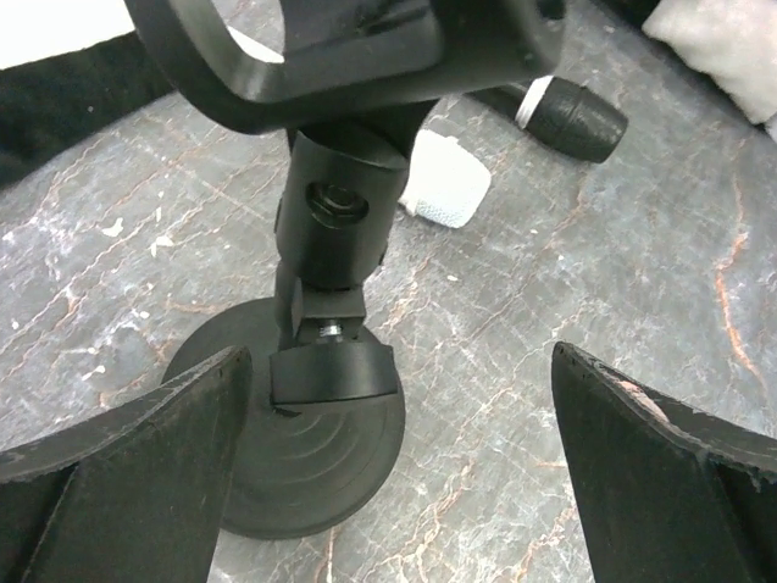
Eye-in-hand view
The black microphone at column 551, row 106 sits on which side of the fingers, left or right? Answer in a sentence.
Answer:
Aligning the TCP with the black microphone at column 551, row 106 requires a shift to the right.
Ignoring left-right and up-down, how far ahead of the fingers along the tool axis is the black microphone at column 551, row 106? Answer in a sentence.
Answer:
Along the gripper's pointing direction, the black microphone at column 551, row 106 lies ahead of the fingertips by 24.0cm.
